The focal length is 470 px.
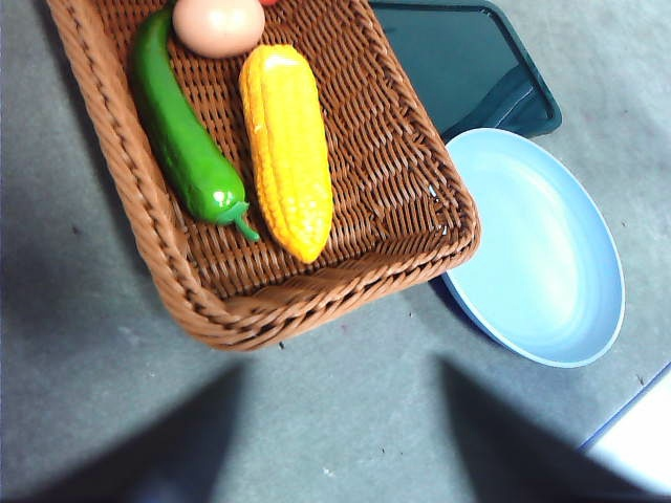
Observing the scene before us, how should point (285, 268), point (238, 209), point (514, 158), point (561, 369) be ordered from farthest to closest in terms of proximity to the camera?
point (514, 158), point (561, 369), point (285, 268), point (238, 209)

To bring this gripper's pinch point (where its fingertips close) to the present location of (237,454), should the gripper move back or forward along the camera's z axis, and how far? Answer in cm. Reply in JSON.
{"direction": "forward", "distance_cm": 12.3}

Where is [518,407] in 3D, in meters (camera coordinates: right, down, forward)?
(0.124, 0.110, 0.340)

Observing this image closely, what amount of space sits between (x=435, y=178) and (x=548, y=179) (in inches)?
7.12

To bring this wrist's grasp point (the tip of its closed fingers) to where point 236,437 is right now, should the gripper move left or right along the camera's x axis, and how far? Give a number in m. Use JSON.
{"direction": "left", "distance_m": 0.024}

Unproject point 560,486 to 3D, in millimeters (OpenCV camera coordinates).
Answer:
(31, 33, 68)

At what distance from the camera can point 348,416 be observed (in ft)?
0.93

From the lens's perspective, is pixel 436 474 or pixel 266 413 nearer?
pixel 266 413

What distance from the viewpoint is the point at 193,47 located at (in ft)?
0.99

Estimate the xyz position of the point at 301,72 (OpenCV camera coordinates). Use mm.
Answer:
(-25, -108, 287)

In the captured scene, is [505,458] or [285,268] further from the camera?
[285,268]

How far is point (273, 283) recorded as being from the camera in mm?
285

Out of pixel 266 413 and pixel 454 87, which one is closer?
pixel 266 413

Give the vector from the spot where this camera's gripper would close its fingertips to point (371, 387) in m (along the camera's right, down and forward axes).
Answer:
(0.017, 0.055, 0.173)

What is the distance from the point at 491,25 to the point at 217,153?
392 mm

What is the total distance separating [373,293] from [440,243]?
0.07 meters

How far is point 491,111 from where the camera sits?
0.46 meters

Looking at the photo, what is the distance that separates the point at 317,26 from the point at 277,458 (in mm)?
294

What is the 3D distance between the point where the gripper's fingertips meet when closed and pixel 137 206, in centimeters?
13.2

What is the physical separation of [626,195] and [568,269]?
16.3 cm

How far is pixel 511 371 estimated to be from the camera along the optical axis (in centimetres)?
34.9

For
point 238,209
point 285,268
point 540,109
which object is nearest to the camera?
point 238,209

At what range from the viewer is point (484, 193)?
1.335 feet

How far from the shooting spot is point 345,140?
341mm

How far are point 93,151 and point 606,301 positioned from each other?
0.40 m

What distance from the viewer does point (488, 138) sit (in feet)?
1.32

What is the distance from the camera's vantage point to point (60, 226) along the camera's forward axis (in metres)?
0.25
